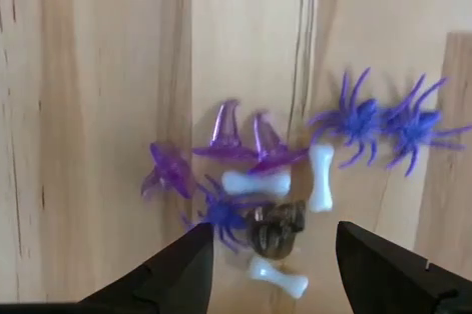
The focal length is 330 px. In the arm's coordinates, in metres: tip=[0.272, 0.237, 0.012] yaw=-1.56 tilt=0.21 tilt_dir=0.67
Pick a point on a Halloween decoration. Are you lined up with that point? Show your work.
Halloween decoration: at (258, 185)
Going straight down, the gripper lands at: (281, 220)
Offset right in the picture ≈ -0.009 m
Offset up in the picture ≈ 0.014 m
Picture right, in the arm's axes = (cos(yaw), sin(yaw)) = (cos(-1.56), sin(-1.56)) = (0.011, -1.000)
Picture up, in the arm's axes = (-sin(yaw), cos(yaw)) = (1.000, 0.011)
Move = offset right × picture right + offset up × picture up = -0.009 × (0.011, -1.000) + 0.014 × (1.000, 0.011) = (0.014, 0.009) m
Goal = tip + move = (0.272, 0.237) + (0.014, 0.009) = (0.286, 0.246) m
Distance to move = √(0.014² + 0.009²) = 0.017 m
Lined up (within 0.02 m)? 0.017 < 0.02, so yes
